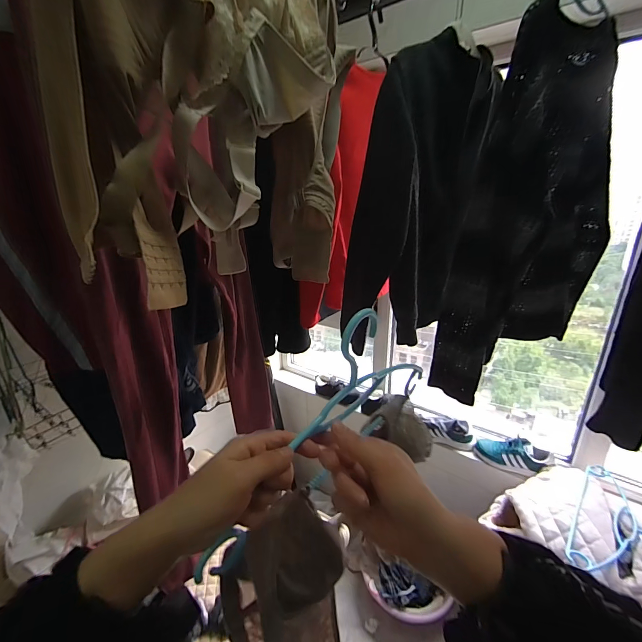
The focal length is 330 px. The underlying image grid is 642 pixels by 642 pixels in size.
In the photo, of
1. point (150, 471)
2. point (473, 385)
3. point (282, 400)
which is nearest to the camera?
point (150, 471)

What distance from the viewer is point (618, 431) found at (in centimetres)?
51.5

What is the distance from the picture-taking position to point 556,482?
1000 mm

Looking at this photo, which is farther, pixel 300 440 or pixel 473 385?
pixel 473 385

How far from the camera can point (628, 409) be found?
1.644 feet

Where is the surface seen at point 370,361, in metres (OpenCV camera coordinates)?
(0.233, 0.190, 1.580)

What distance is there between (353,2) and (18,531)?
1.566 meters

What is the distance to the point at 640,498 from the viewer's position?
1.173m

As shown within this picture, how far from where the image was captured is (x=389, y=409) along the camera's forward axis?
0.485m

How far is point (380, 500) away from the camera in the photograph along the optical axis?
10.83 inches

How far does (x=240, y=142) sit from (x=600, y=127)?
767 mm

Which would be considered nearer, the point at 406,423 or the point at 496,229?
the point at 406,423

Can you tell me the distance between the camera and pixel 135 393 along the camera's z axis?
0.439m

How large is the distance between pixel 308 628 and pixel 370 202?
66.0 centimetres

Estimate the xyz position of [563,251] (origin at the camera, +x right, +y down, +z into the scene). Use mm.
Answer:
(475, -135, 656)

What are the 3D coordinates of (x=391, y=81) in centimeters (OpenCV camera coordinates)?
(12.3, -41.8, 58.5)

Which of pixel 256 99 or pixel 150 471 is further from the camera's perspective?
pixel 150 471

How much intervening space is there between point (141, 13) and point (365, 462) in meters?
0.415

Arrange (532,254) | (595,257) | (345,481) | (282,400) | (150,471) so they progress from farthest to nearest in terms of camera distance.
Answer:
(282,400)
(595,257)
(532,254)
(150,471)
(345,481)

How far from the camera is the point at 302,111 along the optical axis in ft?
1.221

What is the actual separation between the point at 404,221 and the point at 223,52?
15.91 inches

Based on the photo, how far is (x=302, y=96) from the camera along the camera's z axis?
363 millimetres

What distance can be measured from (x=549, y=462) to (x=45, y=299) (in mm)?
1526
